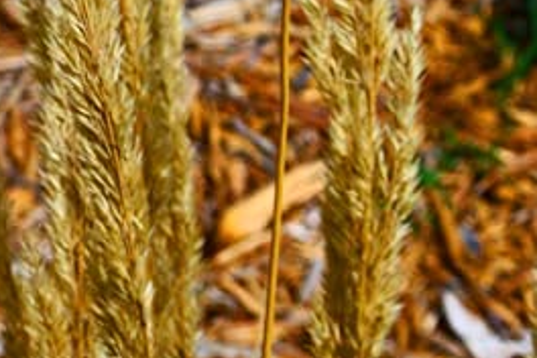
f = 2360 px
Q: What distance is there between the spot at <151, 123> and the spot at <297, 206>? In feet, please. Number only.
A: 1.2
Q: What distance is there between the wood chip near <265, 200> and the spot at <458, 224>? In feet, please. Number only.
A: 0.3
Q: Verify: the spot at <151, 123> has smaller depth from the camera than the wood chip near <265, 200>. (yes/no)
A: Yes
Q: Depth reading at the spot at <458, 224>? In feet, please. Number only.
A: 4.1
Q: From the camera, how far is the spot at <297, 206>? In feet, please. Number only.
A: 4.1
